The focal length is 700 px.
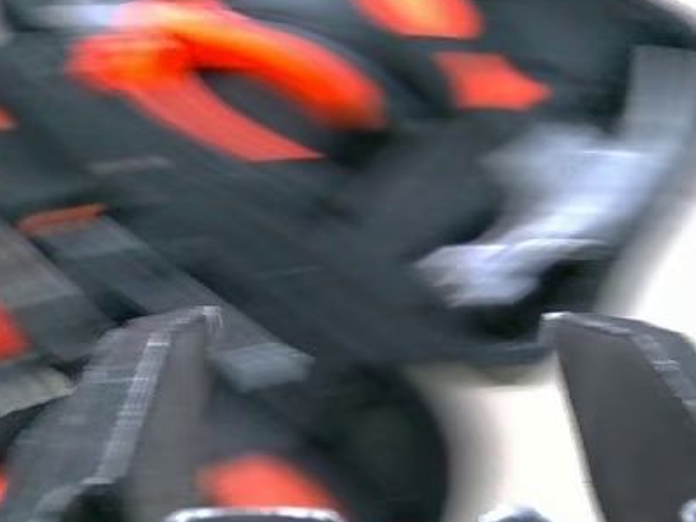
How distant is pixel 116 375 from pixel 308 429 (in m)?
0.10

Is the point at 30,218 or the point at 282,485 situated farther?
the point at 30,218

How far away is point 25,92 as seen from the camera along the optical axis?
0.22 m

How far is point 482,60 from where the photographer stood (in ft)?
0.74

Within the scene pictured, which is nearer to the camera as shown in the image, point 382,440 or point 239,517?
point 239,517

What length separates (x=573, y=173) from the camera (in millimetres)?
206

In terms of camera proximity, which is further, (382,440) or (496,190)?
(496,190)

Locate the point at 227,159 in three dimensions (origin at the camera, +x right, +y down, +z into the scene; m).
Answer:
(-0.036, -0.030, 0.209)

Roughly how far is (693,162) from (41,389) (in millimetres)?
191

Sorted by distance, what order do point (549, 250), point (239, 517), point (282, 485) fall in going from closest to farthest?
point (239, 517), point (282, 485), point (549, 250)

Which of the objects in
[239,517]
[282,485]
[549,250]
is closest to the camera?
[239,517]

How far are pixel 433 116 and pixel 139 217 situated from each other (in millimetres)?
93

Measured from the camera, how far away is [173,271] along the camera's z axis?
0.622ft

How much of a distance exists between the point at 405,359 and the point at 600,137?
94mm

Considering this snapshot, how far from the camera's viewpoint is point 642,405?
0.08 metres

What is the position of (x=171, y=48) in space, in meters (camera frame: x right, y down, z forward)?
(-0.057, -0.069, 0.228)

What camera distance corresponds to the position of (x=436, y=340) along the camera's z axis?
0.18 meters

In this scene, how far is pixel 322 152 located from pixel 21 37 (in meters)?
0.11

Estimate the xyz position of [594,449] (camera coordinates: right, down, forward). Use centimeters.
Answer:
(3.3, 2.5, 9.1)

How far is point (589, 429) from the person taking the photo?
3.67 inches

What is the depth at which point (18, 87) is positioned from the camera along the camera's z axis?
0.720 ft

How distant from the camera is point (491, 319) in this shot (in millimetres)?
182

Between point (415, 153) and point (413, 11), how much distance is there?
0.05 m
